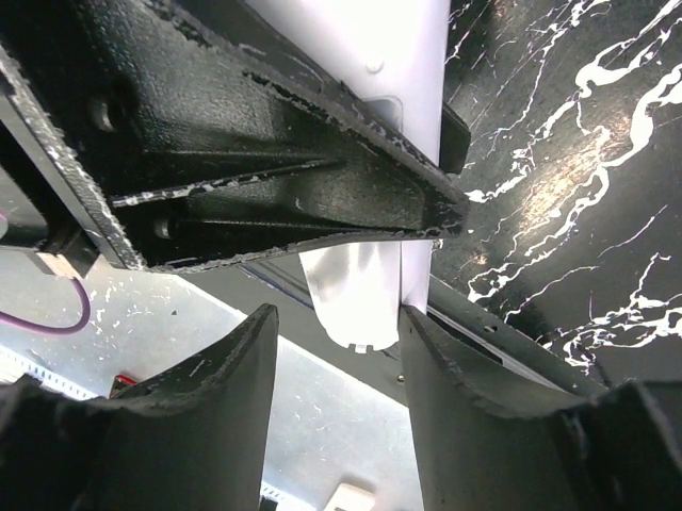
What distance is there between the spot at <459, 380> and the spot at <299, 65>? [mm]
66 millimetres
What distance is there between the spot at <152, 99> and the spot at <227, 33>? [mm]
25 millimetres
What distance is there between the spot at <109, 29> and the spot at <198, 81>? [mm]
16 millimetres
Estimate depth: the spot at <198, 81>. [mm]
77 millimetres
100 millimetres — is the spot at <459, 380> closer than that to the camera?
yes
